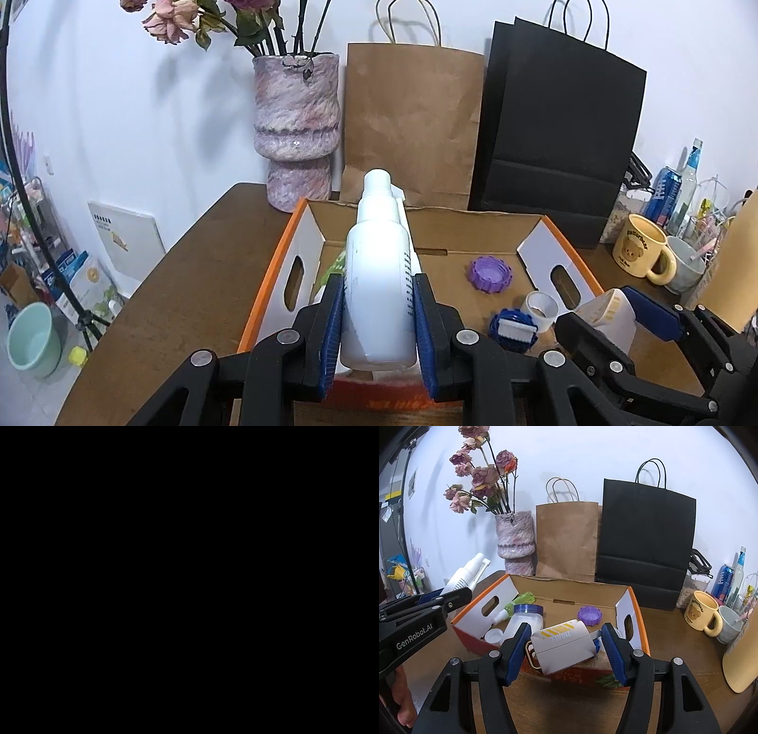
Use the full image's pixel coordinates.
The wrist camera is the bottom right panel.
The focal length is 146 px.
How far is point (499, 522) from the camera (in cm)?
37.6
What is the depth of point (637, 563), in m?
0.329
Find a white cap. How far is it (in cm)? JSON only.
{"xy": [494, 635], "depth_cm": 25.3}
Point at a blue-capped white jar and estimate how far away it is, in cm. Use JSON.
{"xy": [526, 618], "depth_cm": 26.3}
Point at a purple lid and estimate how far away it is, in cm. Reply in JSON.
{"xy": [589, 612], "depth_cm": 31.5}
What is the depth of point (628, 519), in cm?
29.2
